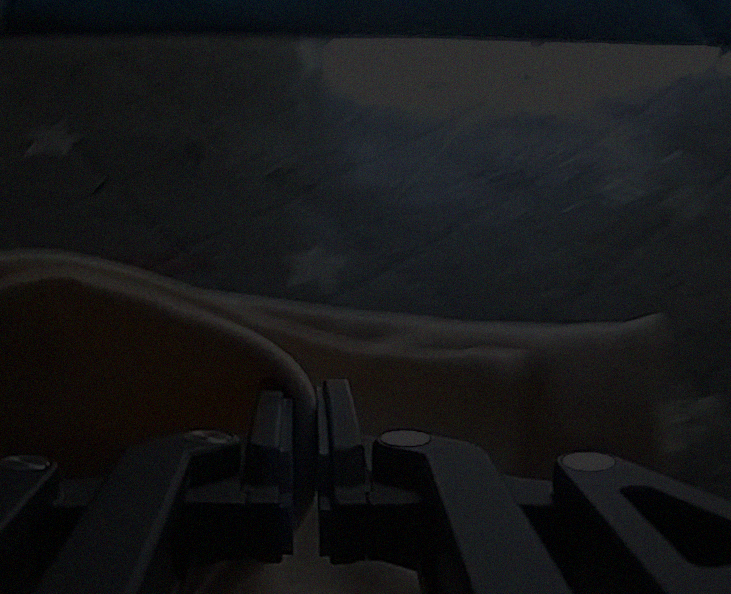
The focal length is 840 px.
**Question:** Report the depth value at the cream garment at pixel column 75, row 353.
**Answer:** about 5.9 in

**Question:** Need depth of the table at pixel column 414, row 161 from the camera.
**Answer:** about 13.3 in

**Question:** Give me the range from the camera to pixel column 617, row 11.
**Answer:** about 49.3 in

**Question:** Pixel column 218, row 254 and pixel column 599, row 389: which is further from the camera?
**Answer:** pixel column 218, row 254

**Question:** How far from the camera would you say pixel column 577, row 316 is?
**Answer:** about 10.7 in

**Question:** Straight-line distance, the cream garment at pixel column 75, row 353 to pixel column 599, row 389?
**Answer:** about 5.0 in

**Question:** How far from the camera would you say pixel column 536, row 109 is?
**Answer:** about 14.6 in

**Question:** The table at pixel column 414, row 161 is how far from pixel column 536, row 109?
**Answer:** about 2.9 in

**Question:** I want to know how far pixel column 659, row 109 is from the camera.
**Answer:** about 14.7 in

